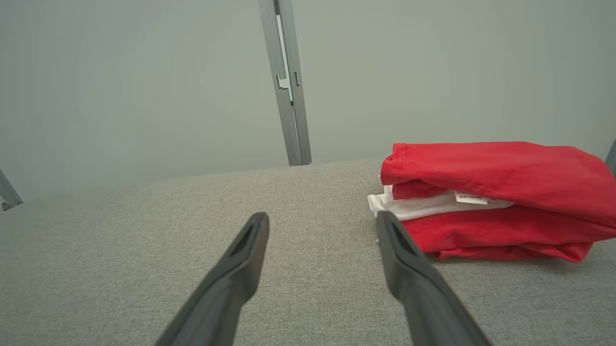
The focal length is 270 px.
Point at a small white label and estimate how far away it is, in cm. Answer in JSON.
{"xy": [470, 198], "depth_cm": 23.0}
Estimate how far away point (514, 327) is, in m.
0.20
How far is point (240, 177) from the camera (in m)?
0.46
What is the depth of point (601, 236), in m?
0.21
